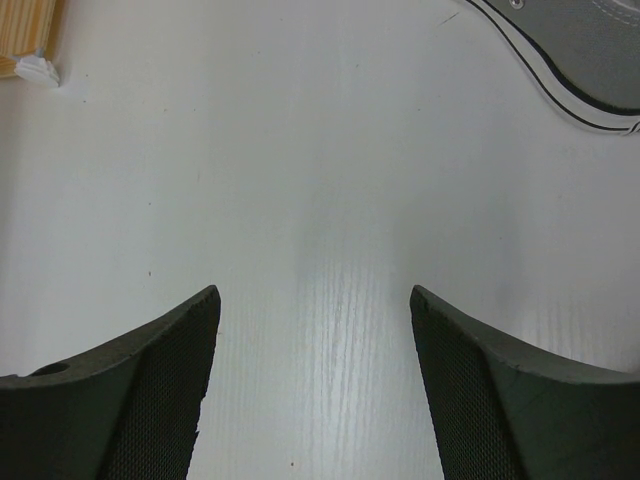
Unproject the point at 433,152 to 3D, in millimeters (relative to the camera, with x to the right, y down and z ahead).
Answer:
(69, -53, 233)

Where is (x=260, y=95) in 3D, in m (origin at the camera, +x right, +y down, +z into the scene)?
(-0.043, -0.108, 0.289)

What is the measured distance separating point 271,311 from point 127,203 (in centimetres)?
16.8

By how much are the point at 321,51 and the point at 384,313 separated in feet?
0.605

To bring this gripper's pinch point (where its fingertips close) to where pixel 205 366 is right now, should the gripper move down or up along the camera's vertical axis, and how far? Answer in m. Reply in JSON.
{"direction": "down", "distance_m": 0.021}

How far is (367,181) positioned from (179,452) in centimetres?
18.4

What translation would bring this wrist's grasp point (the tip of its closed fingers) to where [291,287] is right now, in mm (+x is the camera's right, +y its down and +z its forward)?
(-16, 10, 111)

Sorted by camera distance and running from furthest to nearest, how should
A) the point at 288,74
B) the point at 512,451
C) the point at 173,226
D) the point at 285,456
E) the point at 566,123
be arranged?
the point at 173,226 > the point at 288,74 > the point at 285,456 > the point at 566,123 > the point at 512,451

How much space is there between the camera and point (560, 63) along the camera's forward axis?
202 mm

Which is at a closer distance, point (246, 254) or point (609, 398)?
point (609, 398)

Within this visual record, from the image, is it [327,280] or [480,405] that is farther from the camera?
[327,280]

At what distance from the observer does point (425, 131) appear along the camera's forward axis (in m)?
0.236

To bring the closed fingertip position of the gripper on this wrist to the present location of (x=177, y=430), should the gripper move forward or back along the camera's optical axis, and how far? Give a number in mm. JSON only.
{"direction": "back", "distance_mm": 46}

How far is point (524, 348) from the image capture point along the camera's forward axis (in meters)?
0.087

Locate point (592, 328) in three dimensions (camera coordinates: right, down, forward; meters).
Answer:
(0.135, 0.043, 0.190)

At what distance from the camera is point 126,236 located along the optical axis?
0.328m

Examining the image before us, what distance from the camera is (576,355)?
7.55 inches

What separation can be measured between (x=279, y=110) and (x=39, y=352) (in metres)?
0.311

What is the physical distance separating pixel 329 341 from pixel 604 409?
20.3cm

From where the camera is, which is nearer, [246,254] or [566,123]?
[566,123]

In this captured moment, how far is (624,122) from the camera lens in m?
0.195

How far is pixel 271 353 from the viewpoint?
0.260 m

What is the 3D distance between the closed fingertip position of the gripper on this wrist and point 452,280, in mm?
105

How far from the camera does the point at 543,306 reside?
0.200 metres

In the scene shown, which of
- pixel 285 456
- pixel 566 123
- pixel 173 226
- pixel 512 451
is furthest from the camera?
pixel 173 226

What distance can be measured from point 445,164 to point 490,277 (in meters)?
0.070

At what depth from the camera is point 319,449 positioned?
9.41 inches
